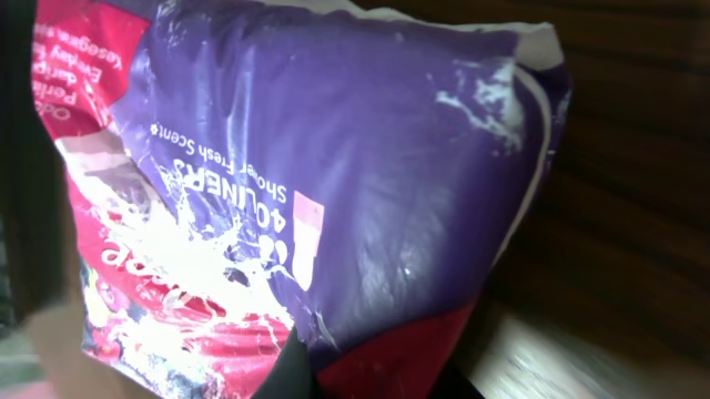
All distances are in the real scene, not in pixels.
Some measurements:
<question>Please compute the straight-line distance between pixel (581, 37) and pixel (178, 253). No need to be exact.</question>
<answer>roughly 131 millimetres</answer>
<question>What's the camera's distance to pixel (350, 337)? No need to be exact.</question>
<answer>73 millimetres.</answer>
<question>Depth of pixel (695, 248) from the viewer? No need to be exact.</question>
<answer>Maybe 69 millimetres.</answer>
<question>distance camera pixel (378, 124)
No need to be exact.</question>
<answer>68 millimetres from the camera.</answer>
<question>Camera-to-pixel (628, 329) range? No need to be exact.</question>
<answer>78 millimetres, roughly.</answer>
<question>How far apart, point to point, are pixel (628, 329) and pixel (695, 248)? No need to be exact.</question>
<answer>Around 22 millimetres.</answer>
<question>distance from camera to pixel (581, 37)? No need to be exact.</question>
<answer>Around 75 millimetres.</answer>
